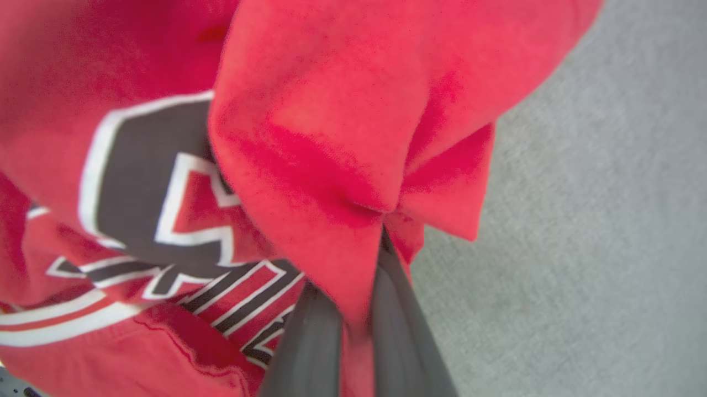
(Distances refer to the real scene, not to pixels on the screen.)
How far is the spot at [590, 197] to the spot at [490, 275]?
6.9 centimeters
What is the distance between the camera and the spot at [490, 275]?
13.7 centimeters
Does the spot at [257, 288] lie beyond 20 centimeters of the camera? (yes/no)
No
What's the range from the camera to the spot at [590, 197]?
13.9 centimeters
